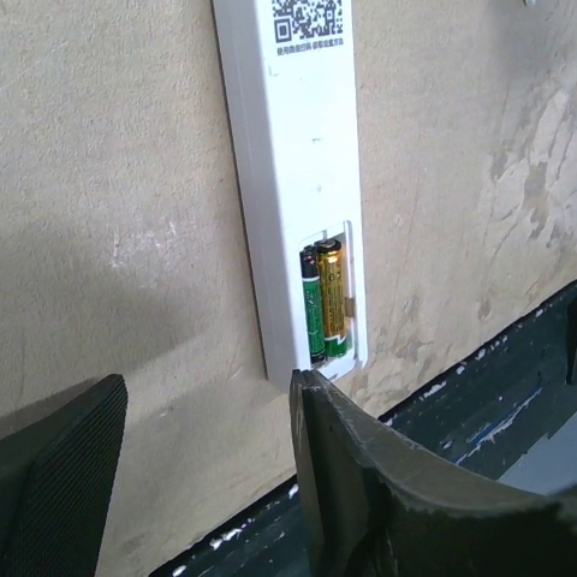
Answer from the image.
**Question:** Current distance from fingertips to the green-labelled battery located at (x=310, y=271)? Use inches. Round it.
**Answer:** 2

